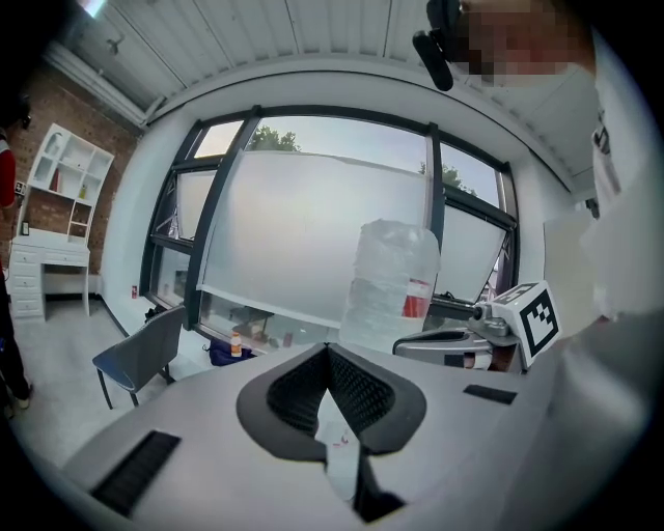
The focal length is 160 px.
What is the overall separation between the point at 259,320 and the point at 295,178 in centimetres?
111.5

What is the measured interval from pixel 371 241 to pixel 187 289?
143.6 cm

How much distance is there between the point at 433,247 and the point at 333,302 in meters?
0.749

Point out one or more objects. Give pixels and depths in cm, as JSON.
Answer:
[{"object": "bottle", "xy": [393, 286], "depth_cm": 37.6}]

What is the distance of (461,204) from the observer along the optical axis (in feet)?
3.075

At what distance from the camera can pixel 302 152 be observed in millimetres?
1102

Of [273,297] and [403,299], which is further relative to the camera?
[273,297]

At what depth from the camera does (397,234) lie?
399 mm

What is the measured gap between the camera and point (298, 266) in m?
1.059

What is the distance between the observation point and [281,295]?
1060mm

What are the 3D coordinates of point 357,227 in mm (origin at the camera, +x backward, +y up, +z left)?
(-1035, 252, -190)

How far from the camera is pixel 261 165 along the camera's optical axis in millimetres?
1130

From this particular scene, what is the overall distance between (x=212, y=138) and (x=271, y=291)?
1.928 metres

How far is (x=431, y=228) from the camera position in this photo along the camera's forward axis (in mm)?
908

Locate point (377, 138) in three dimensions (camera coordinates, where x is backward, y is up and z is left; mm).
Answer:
(-1070, 1057, -399)

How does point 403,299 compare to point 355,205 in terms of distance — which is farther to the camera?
point 355,205

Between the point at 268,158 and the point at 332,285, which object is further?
the point at 268,158

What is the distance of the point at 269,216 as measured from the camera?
1096 millimetres
